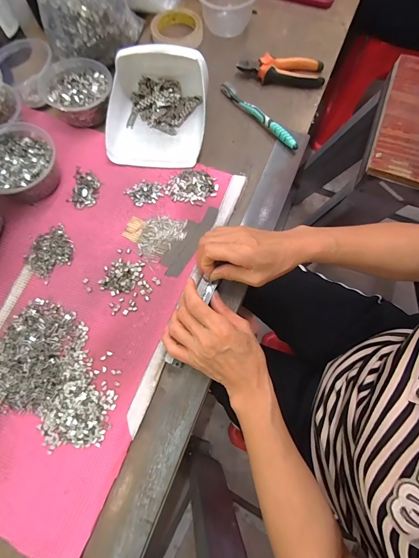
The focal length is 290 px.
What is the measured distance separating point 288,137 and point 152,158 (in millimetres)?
221

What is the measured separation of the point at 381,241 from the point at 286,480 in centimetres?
29.2

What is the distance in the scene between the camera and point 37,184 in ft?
1.329

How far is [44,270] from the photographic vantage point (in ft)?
1.342

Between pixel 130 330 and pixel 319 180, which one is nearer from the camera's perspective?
pixel 130 330

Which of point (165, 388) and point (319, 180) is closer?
point (165, 388)

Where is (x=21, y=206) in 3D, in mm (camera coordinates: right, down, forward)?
(-286, -111, 439)

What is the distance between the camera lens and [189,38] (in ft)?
1.745

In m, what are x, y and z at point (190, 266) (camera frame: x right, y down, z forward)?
(-0.026, -0.019, 0.413)

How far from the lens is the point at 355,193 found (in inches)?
22.49

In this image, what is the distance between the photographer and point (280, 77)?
0.506 metres

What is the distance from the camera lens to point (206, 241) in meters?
0.359

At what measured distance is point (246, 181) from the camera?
1.498ft

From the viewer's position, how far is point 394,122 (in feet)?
1.748

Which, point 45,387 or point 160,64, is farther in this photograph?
point 160,64

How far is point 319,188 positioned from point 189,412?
96.0cm

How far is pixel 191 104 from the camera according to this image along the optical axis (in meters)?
0.483

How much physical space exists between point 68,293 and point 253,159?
13.85 inches

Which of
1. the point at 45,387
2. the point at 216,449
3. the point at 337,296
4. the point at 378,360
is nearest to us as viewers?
the point at 45,387

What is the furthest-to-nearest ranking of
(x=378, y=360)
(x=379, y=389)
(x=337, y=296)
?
(x=337, y=296), (x=378, y=360), (x=379, y=389)

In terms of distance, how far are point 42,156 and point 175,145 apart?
0.199 meters

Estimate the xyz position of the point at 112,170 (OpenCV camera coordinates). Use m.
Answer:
(-0.154, -0.173, 0.456)

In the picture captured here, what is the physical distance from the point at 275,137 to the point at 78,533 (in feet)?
1.928
